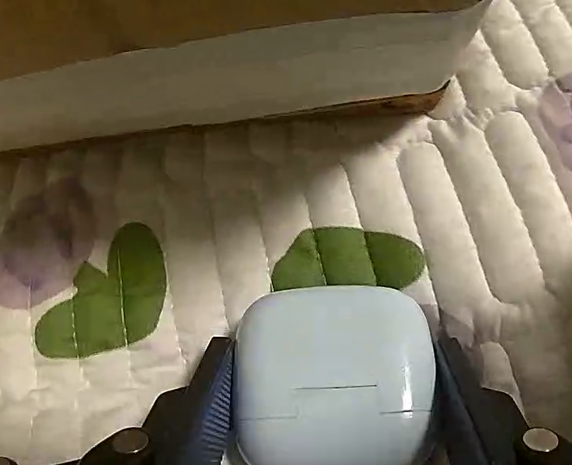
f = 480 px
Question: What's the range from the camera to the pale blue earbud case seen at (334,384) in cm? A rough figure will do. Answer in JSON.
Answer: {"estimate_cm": 10}

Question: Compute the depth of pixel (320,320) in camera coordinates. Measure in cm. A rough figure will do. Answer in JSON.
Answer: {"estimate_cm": 10}

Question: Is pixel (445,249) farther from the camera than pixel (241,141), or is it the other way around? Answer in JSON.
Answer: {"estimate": "pixel (241,141)"}

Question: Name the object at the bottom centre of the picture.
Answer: A pale blue earbud case

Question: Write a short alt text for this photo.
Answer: A glossy pale case sits between two dark gripper fingers on quilted fabric with a leaf print.

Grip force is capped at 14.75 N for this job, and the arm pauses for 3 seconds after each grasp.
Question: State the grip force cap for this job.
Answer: The grip force is capped at 14.75 N.

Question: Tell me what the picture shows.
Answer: A close-up view shows a rounded, pale blue case between dark gripper fingers on white quilted fabric printed with green leaves and purple patches, with a brown and white box-like object along the top.

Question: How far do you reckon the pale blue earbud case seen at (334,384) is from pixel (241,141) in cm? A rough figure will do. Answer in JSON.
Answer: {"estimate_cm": 8}

